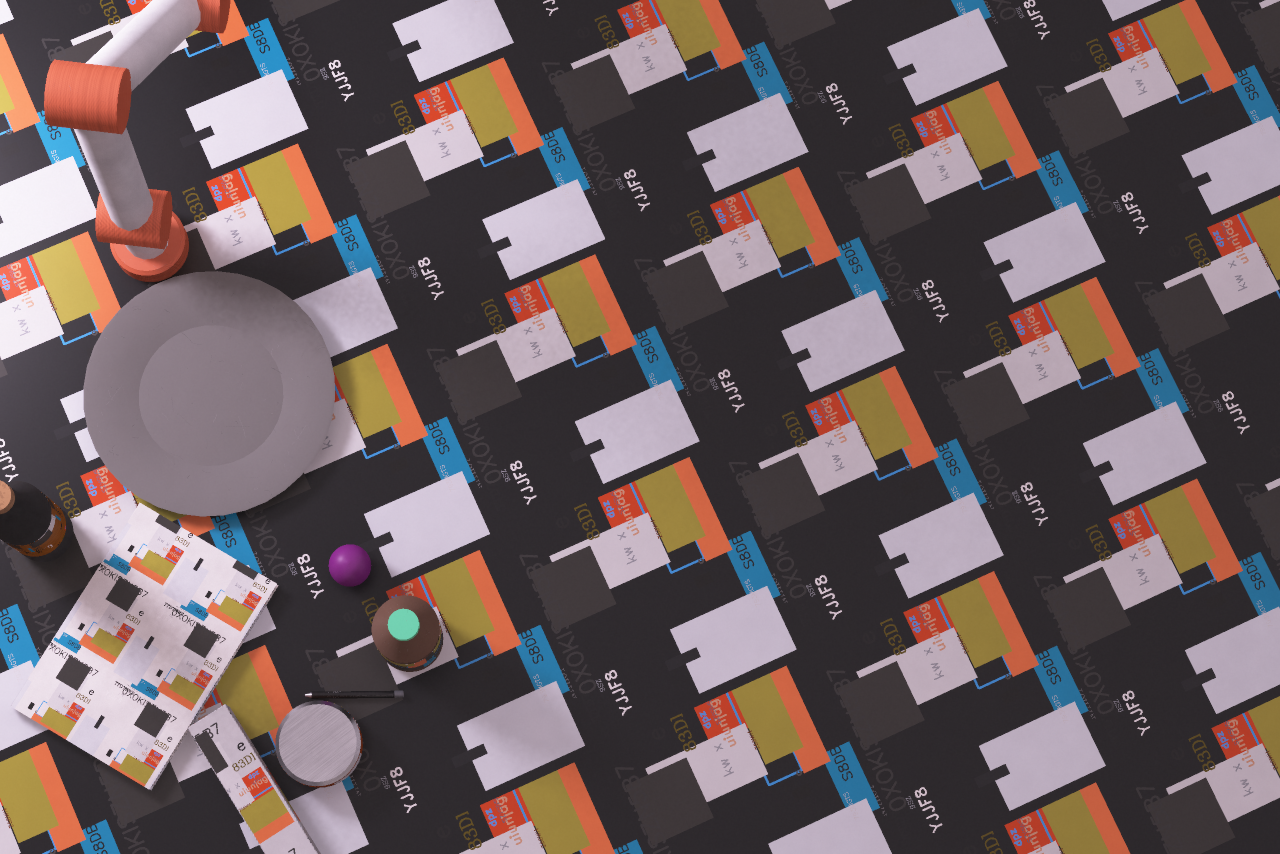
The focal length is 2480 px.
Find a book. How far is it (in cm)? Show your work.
Position in the image: (144, 646)
Opposite edges: (81, 747), (207, 543)
Size in pixels = sqrt((207 - 81)^2 + (747 - 543)^2) = 240 px
Physical size: about 23.8 cm
Depth = focal length * physical size / size in pixels = 2480 * 23.8 / 240 = 245.9 cm
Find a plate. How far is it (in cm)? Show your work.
Position in the image: (209, 393)
Opposite edges: (83, 393), (334, 393)
Size in pixels = 334 - 83 = 251 px
Physical size: about 25.6 cm
Depth = focal length * physical size / size in pixels = 2480 * 25.6 / 251 = 252.9 cm
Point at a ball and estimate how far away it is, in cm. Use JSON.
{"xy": [349, 565], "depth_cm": 249.0}
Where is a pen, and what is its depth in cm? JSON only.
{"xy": [355, 694], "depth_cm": 250.1}
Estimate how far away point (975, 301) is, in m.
2.61
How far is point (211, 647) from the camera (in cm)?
249.8
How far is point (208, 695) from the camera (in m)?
2.50
